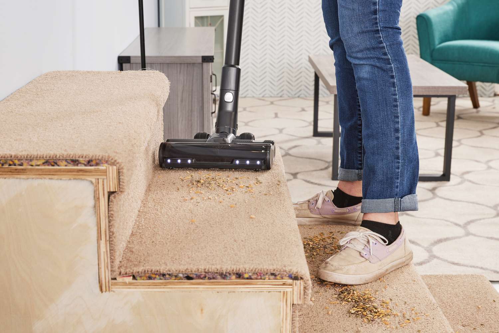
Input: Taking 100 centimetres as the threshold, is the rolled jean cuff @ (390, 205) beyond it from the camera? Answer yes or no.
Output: Yes
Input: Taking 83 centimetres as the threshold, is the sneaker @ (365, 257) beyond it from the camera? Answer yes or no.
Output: Yes
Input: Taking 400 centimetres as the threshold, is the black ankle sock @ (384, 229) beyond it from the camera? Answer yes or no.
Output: No
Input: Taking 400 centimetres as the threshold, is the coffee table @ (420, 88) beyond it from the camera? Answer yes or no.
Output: No
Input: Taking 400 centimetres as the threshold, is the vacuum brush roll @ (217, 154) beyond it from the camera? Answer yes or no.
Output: No
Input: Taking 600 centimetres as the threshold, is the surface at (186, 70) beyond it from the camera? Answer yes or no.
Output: No
